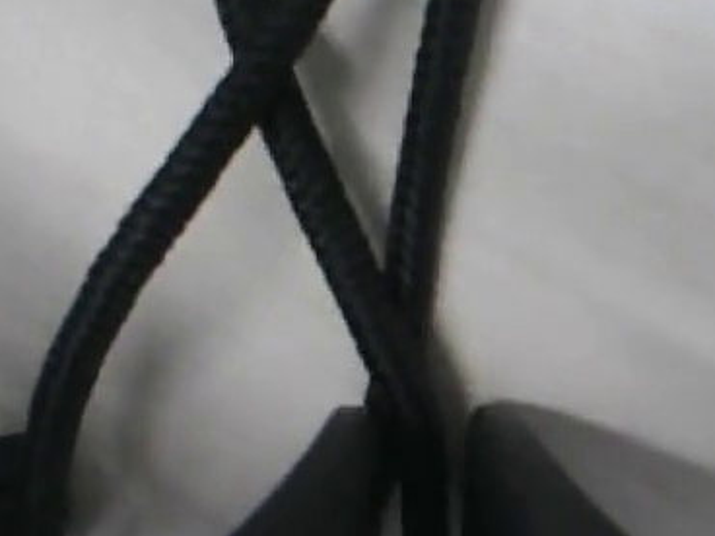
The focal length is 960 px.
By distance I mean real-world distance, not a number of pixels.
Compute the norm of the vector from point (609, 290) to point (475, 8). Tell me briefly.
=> ~1.4 inches
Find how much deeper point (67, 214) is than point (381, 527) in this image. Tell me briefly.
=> It's 1.2 inches deeper.
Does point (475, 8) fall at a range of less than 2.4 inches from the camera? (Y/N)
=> N
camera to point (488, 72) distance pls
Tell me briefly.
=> Maybe 4.5 inches.
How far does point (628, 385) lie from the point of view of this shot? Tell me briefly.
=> That's 4.5 inches.
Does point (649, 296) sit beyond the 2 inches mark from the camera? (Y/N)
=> Y
